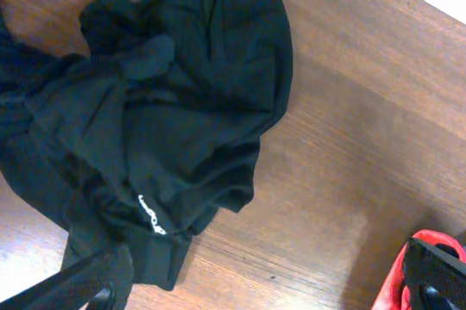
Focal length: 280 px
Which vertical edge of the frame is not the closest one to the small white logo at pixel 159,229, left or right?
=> right
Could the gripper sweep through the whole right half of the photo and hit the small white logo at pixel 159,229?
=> no
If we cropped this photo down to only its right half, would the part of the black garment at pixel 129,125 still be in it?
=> no
